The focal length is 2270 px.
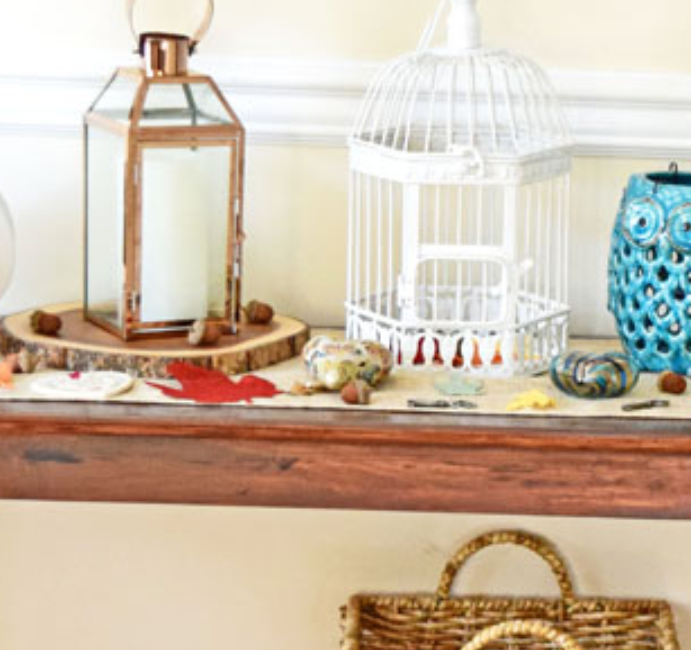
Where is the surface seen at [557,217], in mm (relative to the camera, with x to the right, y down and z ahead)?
(210, -107, 2259)

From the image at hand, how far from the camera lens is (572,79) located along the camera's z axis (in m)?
2.24

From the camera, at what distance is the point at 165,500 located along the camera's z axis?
1941 millimetres

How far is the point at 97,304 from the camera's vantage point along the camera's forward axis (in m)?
2.19

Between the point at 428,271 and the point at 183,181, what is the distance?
29 centimetres

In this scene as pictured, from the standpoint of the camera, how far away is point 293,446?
1.91 metres

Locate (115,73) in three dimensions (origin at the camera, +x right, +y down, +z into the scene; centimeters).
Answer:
(-21, -23, 213)

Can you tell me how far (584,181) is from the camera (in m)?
2.27

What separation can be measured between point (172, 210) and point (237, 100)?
209mm

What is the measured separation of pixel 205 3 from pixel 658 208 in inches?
20.3

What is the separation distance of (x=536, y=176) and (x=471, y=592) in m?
0.47

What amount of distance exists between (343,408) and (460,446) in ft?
0.36

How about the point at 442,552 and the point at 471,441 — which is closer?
the point at 471,441

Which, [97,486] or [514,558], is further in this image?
[514,558]

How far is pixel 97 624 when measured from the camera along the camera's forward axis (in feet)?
7.68

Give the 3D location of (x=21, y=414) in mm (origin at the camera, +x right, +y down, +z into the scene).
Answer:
(-271, 76, 1923)

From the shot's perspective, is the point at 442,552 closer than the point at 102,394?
No

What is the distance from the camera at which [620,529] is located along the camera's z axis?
229cm

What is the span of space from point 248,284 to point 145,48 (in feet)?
1.04

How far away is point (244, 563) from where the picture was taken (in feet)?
7.62

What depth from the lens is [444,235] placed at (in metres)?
2.27
